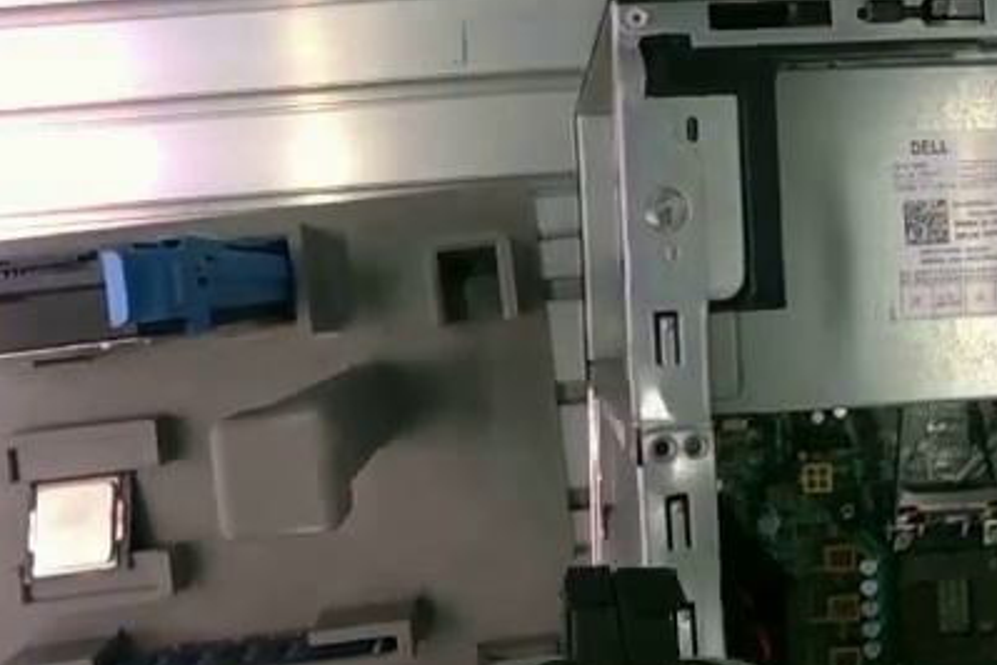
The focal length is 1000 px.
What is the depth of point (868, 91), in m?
0.222
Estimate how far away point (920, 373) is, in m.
0.221
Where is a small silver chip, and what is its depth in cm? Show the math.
Location: (76, 513)
Endpoints: (71, 480), (82, 574)
Span in the image = sqrt((82 - 71)**2 + (574 - 480)**2) = 95 px
Real span ~ 3.3 cm
Depth = focal length * real span / span in the image = 1000 * 3.3 / 95 = 34.7 cm
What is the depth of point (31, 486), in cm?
36.1
